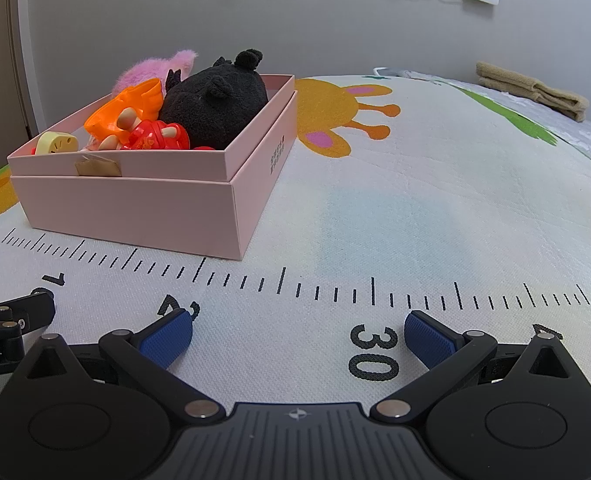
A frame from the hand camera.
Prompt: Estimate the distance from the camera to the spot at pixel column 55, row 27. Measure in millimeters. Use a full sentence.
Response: The camera sees the spot at pixel column 55, row 27 at a depth of 907 mm.

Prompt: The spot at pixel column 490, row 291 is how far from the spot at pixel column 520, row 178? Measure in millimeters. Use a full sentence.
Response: The vector from the spot at pixel column 520, row 178 to the spot at pixel column 490, row 291 has a length of 168 mm.

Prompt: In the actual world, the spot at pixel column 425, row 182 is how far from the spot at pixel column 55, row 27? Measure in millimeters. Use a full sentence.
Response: distance from the spot at pixel column 425, row 182 to the spot at pixel column 55, row 27 is roughly 1610 mm

